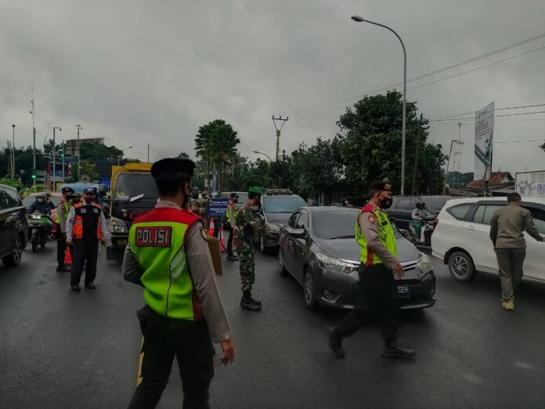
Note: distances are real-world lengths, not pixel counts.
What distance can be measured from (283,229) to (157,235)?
21.1ft

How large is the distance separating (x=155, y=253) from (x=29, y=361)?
2.94 metres

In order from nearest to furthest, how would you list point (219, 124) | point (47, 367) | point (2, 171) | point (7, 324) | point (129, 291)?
1. point (47, 367)
2. point (7, 324)
3. point (129, 291)
4. point (219, 124)
5. point (2, 171)

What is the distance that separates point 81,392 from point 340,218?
479cm

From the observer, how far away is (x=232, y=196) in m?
11.8

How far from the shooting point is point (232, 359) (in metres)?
2.31

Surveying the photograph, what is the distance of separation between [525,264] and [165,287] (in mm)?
6672

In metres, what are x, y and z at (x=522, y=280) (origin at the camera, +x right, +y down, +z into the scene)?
(4.13, 1.26, 7.12)

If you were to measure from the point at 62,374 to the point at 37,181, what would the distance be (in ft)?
271

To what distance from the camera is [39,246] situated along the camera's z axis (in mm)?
13273

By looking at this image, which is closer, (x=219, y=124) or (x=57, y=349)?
(x=57, y=349)

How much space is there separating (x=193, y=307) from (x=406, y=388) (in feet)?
7.78

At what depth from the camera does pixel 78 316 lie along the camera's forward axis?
19.4 feet

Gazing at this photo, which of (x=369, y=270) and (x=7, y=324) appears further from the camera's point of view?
(x=7, y=324)

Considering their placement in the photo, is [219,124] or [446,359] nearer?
[446,359]

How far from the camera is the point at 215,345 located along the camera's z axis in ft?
15.7

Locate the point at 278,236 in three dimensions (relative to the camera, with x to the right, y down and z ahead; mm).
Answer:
(158, 855, 11641)

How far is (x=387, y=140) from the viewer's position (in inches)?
1150

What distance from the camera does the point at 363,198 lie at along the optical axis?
102 ft

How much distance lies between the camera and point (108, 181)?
48.6 m

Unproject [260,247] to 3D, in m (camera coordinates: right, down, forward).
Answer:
(-0.37, 1.32, 13.07)

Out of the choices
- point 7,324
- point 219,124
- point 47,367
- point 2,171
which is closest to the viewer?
point 47,367

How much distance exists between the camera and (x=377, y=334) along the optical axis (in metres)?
5.22
